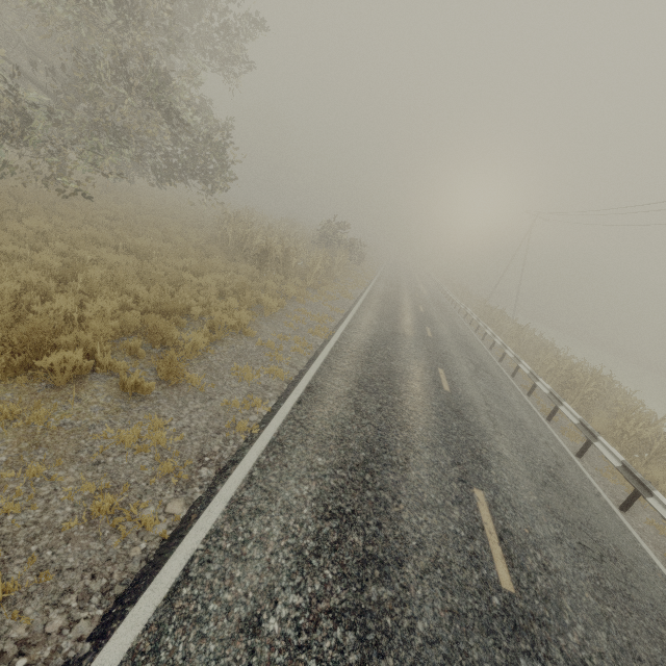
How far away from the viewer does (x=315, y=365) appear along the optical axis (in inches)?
322

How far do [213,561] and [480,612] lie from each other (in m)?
2.96

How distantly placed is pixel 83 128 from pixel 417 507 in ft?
50.9

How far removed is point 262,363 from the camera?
25.0ft

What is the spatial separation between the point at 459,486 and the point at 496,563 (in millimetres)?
1324

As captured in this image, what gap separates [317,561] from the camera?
3.59 m

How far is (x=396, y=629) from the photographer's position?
322 centimetres

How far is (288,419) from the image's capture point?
578cm

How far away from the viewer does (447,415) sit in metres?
8.08

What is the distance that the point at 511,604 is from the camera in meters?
3.93

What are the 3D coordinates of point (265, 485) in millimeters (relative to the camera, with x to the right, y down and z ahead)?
(-868, 1973, 4309)

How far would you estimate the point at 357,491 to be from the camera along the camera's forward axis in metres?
4.72

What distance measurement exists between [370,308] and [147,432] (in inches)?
503

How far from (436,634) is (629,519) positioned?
6.85 m

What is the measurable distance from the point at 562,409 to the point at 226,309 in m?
10.7

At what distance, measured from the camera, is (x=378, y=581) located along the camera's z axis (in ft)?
11.8

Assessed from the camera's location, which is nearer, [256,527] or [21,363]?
[256,527]

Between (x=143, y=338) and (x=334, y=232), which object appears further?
(x=334, y=232)

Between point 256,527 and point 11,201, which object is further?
point 11,201

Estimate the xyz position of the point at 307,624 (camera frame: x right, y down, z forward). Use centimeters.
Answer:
(-23, 264, 301)

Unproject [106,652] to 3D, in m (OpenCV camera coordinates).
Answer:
(-1.66, 2.34, 2.44)

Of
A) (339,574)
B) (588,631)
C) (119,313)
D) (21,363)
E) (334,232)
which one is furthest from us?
(334,232)

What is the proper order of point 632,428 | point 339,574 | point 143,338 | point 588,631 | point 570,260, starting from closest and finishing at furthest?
point 339,574
point 588,631
point 143,338
point 632,428
point 570,260
